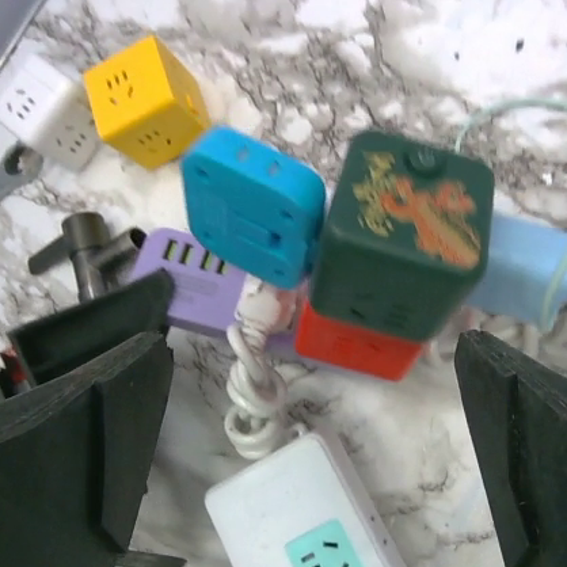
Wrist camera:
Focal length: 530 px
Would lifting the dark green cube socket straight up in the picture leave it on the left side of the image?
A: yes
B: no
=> B: no
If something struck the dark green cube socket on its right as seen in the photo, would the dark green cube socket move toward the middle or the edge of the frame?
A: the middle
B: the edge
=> A: the middle
